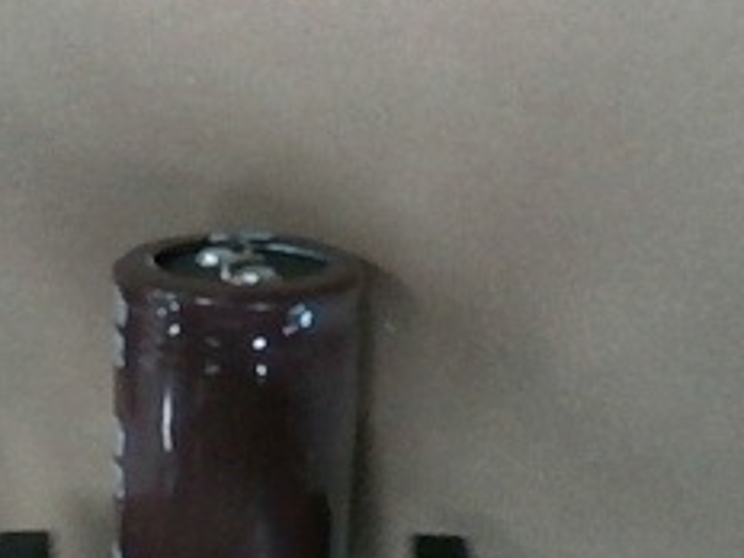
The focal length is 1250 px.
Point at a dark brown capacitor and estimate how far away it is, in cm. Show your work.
Pixel: (232, 501)
Edge pixels: (117, 508), (347, 508)
Size in the image = 347 - 117 = 230 px
Actual size ≈ 2.7 cm
Depth = focal length · actual size / size in the image = 1250 · 2.7 / 230 = 14.7 cm
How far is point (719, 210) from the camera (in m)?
0.158
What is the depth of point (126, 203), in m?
0.165
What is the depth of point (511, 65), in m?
0.157
